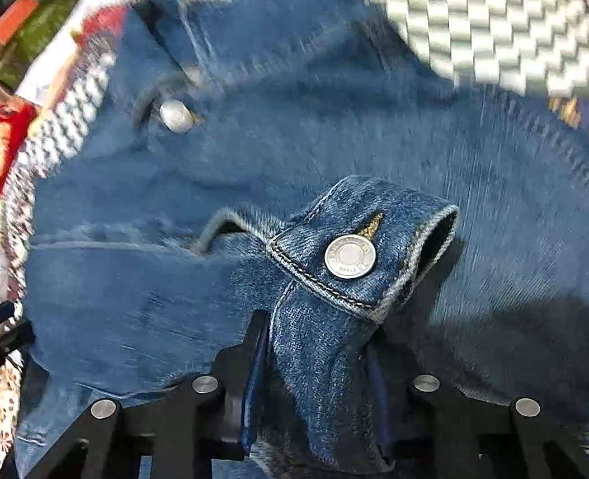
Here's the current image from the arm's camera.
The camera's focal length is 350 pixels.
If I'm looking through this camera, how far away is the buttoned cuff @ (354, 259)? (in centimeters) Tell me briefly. Looks like 10.1 centimetres.
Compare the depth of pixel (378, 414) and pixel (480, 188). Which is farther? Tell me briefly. Pixel (480, 188) is deeper.
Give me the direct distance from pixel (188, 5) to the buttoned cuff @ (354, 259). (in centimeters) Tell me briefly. roughly 22.5 centimetres
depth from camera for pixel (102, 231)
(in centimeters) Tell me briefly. Maybe 20.9 centimetres.
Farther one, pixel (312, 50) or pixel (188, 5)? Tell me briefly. Pixel (188, 5) lies farther out.
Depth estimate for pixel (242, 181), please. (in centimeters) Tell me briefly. About 17.6 centimetres.
